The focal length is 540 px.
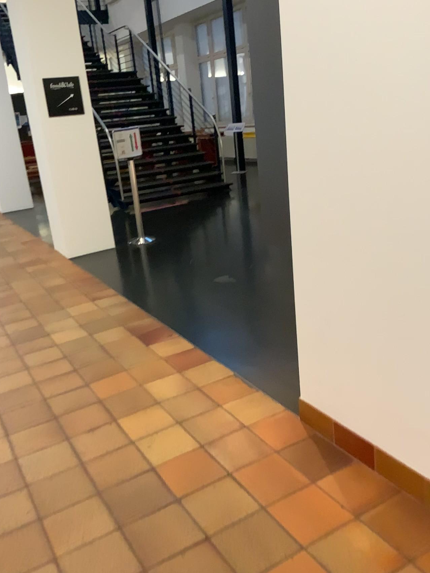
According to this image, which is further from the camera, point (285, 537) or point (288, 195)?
point (288, 195)

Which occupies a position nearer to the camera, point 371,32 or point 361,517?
point 371,32

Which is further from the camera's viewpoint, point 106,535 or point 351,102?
point 106,535

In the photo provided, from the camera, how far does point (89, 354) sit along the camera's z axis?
3657mm

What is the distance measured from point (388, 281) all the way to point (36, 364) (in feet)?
8.27

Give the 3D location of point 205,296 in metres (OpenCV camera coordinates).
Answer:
(-0.08, 0.08, 4.51)

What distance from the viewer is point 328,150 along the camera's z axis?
78.9 inches

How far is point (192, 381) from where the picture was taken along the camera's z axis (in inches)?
124

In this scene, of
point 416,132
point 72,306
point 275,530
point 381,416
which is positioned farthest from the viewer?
point 72,306

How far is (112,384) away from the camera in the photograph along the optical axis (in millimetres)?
3210

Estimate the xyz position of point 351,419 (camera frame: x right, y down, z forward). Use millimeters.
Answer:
(581, 568, 2310)

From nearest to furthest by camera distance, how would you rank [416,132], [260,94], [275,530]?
[416,132]
[275,530]
[260,94]

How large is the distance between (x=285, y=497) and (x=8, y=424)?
1571 millimetres

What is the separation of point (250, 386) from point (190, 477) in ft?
2.62

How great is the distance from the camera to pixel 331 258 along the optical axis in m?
2.15

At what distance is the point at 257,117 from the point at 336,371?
1158 mm

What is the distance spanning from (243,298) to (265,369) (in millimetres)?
1227

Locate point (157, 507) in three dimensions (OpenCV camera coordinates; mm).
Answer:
(-232, 888, 2175)

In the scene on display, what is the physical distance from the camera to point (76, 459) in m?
2.52

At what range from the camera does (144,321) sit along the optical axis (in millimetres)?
4124

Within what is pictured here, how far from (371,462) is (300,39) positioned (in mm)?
1695

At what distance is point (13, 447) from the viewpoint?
2.67m

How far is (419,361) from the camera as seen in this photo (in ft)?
6.21
